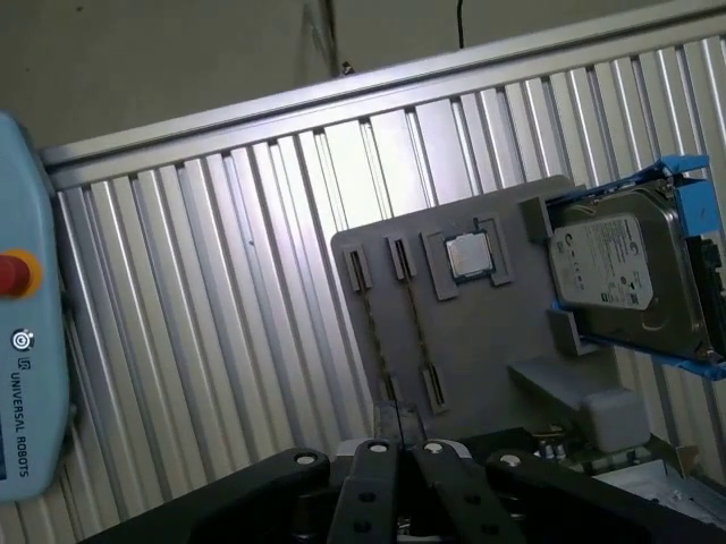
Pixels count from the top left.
**Does the gap between the lens and pixel x=270, y=410 exceed 0.2 m?
1) Yes 2) No**
1) Yes

**Does the gap between the lens and pixel x=558, y=279 exceed 0.2 m?
1) Yes 2) No**
1) Yes

**Does the gap between the lens and pixel x=598, y=299 exceed 0.1 m?
1) No 2) Yes**
2) Yes

